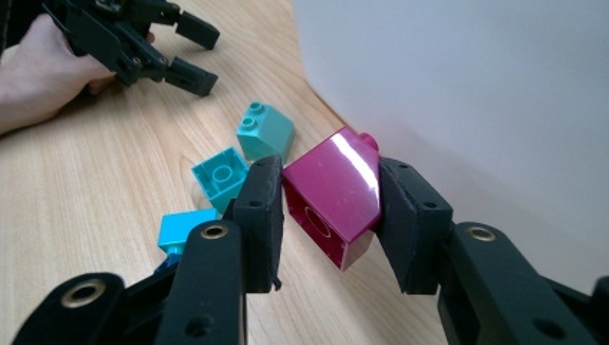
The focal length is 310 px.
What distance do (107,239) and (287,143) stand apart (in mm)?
140

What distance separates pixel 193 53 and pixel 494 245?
1.135 ft

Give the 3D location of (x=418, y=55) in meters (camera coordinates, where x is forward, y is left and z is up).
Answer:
(0.131, -0.048, 0.049)

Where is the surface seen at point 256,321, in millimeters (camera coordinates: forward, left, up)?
(167, 26, -80)

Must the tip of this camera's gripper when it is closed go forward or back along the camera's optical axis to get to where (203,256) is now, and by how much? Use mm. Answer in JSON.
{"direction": "back", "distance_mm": 50}

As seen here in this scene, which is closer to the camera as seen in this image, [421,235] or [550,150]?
[421,235]

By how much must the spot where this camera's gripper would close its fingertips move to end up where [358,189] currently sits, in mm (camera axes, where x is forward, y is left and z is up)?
(-13, -8, 1)

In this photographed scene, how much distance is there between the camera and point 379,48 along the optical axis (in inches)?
5.98

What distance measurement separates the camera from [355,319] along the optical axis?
16.3cm

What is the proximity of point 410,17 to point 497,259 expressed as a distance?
0.331 feet

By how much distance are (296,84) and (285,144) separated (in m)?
0.085

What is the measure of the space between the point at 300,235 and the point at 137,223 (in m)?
0.114

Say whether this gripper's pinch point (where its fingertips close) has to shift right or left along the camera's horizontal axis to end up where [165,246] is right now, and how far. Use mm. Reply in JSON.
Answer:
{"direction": "left", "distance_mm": 83}

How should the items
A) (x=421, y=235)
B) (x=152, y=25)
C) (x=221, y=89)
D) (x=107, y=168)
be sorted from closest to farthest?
(x=421, y=235) < (x=107, y=168) < (x=221, y=89) < (x=152, y=25)

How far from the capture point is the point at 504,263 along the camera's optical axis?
0.061 m

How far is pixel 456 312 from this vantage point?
6.8cm

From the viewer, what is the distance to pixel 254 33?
1.143 ft

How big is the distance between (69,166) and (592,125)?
1.054 feet

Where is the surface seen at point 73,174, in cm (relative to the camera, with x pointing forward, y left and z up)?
(24.8, 18.4, -0.2)

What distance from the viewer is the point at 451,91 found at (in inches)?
4.96

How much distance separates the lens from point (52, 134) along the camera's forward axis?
11.09 inches

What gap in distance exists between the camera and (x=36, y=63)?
251 millimetres

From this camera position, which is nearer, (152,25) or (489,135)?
(489,135)

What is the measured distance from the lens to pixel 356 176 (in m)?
0.102

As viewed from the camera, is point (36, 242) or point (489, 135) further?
point (36, 242)

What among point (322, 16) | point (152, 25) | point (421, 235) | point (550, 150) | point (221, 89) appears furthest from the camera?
point (152, 25)

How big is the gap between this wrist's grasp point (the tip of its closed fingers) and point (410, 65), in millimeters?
72
